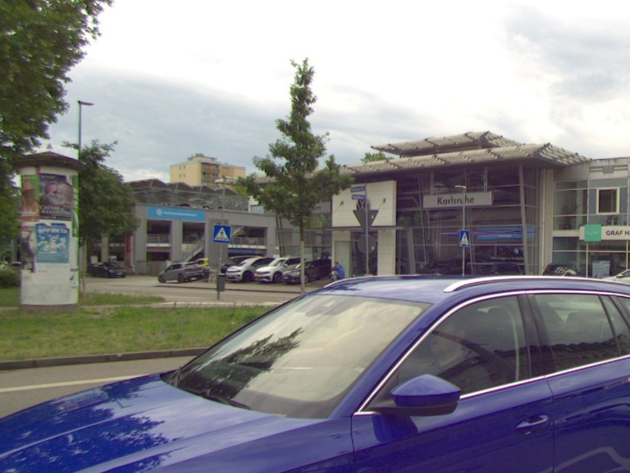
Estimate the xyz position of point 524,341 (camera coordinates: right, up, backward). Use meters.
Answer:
(1.43, -0.68, -4.07)

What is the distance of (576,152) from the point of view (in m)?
32.0

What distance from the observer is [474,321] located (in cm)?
308

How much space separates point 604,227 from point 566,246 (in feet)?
11.4

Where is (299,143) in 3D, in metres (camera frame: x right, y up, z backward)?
(-0.34, 2.37, -17.08)

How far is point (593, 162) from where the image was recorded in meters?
33.5

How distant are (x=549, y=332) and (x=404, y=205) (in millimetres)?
36897

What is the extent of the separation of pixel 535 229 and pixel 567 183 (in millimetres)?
3390

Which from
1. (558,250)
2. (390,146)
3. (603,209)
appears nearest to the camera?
(558,250)

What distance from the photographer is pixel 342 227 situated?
130ft

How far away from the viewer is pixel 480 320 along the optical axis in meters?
3.03

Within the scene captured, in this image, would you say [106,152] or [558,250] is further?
[558,250]

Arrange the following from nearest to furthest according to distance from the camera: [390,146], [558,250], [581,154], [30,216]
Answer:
[30,216]
[581,154]
[558,250]
[390,146]

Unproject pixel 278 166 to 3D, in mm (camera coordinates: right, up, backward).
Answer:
(-881, 1785, -17225)

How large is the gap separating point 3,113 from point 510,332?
85.4 ft

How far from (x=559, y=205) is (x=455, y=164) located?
6708 mm

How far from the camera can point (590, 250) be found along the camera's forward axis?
37.2 metres

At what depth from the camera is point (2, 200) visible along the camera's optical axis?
84.6 ft

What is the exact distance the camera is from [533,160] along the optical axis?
32983 mm

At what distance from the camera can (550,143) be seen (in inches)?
1173

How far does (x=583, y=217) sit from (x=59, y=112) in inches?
1075

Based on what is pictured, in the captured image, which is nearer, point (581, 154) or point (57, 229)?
point (57, 229)
